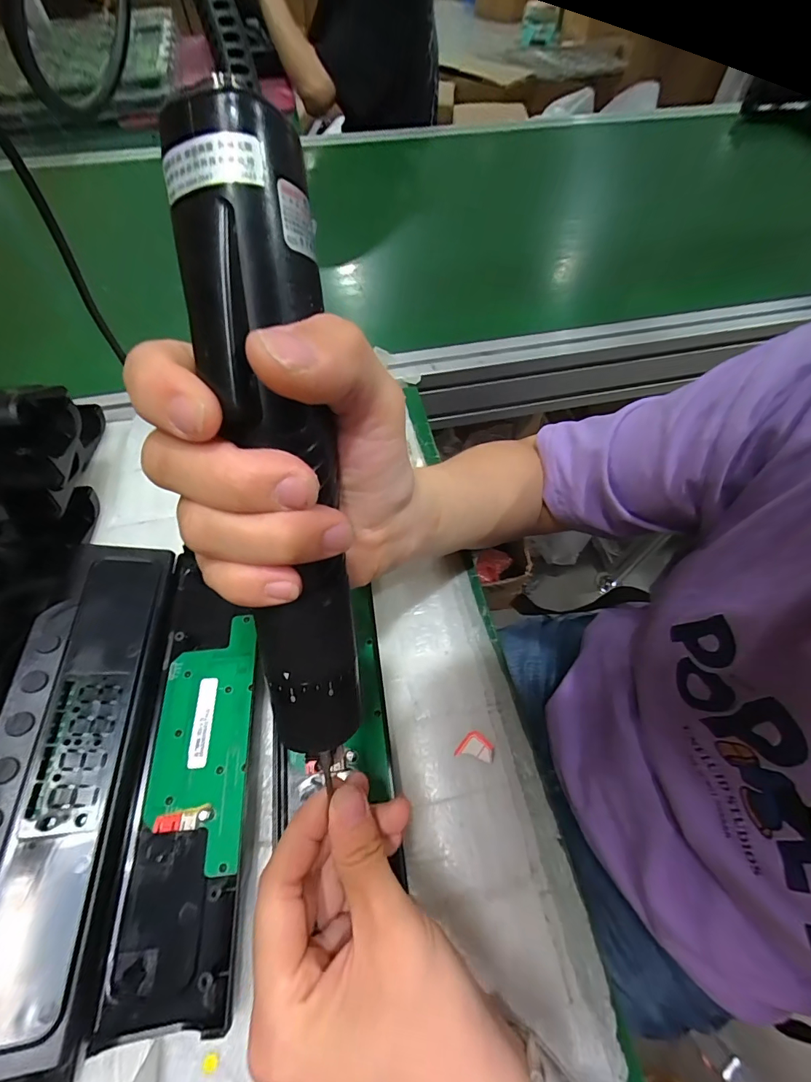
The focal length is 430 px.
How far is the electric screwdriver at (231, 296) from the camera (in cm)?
13.4
